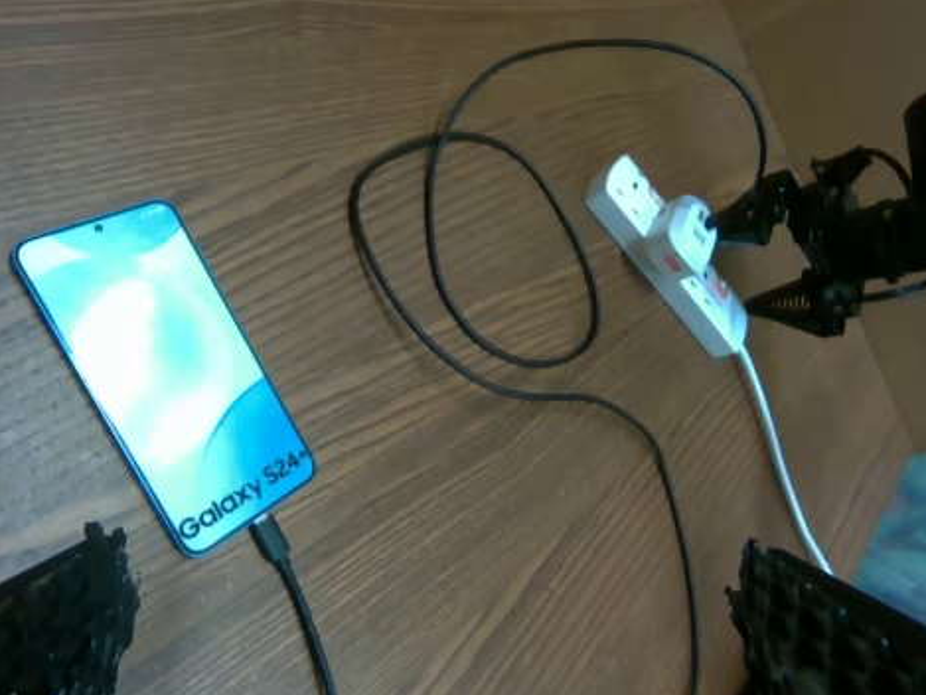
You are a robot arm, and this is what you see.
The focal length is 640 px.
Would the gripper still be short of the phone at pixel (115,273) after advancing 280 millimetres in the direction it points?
no

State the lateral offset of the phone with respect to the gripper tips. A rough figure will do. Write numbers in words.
one hundred forty-seven millimetres to the left

